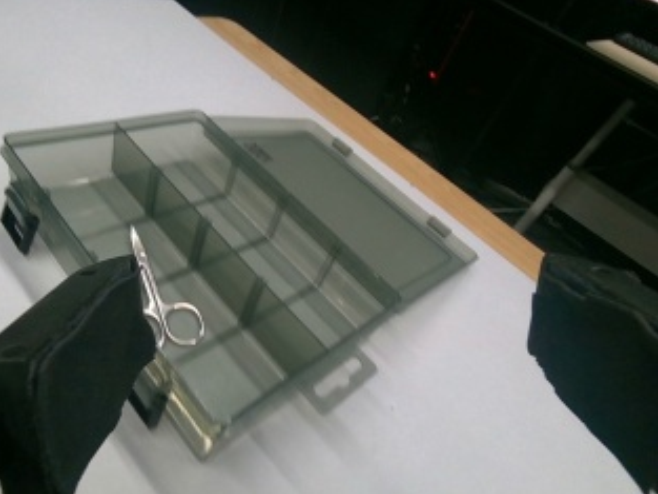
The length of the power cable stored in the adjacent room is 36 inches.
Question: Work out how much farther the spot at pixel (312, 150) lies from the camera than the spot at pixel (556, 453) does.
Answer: 13.3 cm.

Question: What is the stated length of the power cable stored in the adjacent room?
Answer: 36 inches

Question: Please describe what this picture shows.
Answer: Between two dark gripper fingers, a small pair of metal scissors is seen at an open, translucent compartmented case resting on a white tabletop.

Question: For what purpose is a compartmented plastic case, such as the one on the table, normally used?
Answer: Storing and organising small items

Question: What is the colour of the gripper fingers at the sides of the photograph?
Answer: Black

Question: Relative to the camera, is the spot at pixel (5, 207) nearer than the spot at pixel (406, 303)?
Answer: Yes.

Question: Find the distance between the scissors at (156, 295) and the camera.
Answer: 24.2 cm.

